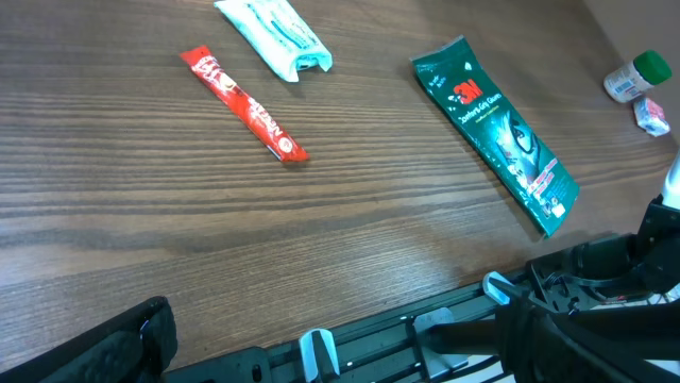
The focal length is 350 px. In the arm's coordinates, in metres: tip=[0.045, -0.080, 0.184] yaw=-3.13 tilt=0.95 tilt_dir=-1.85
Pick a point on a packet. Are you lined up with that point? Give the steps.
Packet: at (529, 170)
Spot straight below the gripper: (238, 337)
Offset right in the image ≈ 0.350 m
Offset up in the image ≈ 0.215 m
Image right, in the arm's axes = (cos(yaw), sin(yaw)) = (cos(-3.13), sin(-3.13)) = (-1.000, -0.012)
Image up, in the arm's axes = (-sin(yaw), cos(yaw)) = (0.012, -1.000)
Move = offset right · image right + offset up · image up = 0.350 · (-1.000, -0.012) + 0.215 · (0.012, -1.000) = (-0.347, -0.219) m
Target = tip + move = (0.045, -0.080) + (-0.347, -0.219) = (-0.302, -0.299) m
Length of the move = √((-0.347)² + (-0.219)²) = 0.410 m
Lined up (within 0.02 m)? 0.410 ≥ 0.02, so no
